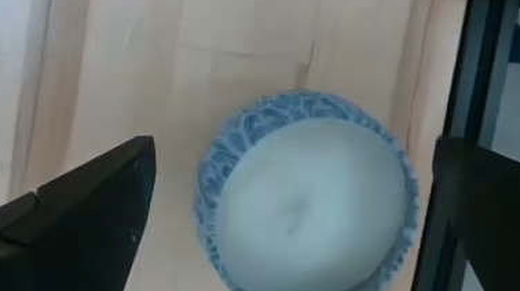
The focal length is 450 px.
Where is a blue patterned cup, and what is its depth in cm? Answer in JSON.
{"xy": [307, 202], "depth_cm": 13.6}
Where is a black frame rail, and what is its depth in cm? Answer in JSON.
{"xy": [475, 106], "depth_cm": 18.3}
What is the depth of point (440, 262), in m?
0.183
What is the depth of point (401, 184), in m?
0.137
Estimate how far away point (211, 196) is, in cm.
12.4
